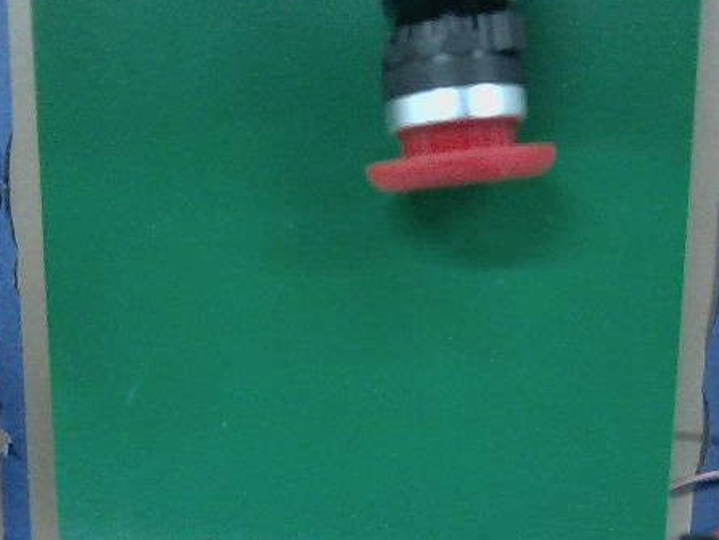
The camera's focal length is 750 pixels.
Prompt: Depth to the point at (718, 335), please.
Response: 24.0 centimetres

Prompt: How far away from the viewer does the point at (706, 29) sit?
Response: 22.9 centimetres

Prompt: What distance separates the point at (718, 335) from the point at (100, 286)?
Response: 18.9 centimetres

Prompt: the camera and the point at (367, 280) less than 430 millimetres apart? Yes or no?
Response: yes

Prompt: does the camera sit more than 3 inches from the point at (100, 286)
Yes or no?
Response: yes

